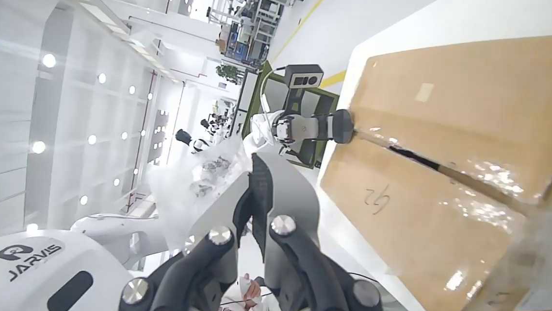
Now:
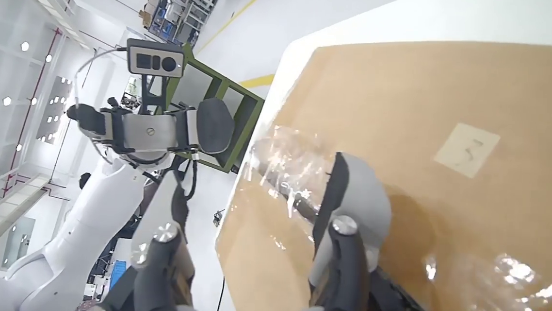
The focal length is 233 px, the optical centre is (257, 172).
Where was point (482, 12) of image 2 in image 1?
[478, 9]
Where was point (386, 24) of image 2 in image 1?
[420, 25]
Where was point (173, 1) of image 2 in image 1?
[243, 23]
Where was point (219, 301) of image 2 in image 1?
hidden
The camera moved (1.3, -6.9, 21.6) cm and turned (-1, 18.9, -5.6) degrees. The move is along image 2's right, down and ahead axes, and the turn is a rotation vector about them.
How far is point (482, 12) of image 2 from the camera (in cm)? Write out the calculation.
Same point in image 1: (478, 9)
Lens distortion: too large to triangulate
Depth by eye ~ 23.0 cm
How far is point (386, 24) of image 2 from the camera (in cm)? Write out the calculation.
Same point in image 1: (420, 25)
Lens distortion: too large to triangulate
Depth by eye ~ 34.5 cm
